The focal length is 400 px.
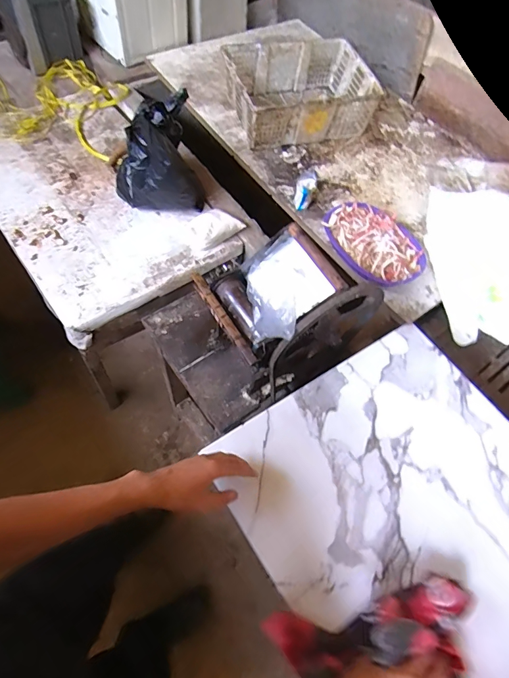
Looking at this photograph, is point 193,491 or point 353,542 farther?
point 353,542

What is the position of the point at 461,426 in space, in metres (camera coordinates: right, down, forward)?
(0.371, 0.156, 0.719)

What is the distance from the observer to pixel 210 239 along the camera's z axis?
1140 millimetres

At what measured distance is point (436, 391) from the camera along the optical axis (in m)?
0.75

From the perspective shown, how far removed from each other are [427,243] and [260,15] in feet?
5.10

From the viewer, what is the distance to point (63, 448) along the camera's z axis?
1415 millimetres

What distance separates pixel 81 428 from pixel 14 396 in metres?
0.27

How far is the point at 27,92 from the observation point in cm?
154.9

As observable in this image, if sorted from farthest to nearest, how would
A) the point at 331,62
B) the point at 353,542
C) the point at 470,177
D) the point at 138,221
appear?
the point at 331,62 → the point at 470,177 → the point at 138,221 → the point at 353,542

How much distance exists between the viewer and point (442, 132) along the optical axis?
5.031 feet

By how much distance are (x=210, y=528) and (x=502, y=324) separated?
1.07 m

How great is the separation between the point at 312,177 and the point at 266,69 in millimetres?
533

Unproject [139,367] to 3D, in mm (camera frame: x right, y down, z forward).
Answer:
(-443, 110, 1543)

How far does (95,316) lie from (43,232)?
1.039 feet

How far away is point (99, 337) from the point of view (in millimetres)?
1085

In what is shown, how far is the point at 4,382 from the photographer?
1462 millimetres

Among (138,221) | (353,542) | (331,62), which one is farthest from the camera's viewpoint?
(331,62)

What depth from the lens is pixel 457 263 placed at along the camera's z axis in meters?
1.15

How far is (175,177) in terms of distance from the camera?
43.31 inches

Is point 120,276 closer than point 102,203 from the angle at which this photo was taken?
Yes

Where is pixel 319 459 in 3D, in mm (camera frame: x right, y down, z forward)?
(107, 199, 663)

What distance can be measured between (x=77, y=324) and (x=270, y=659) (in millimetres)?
1140
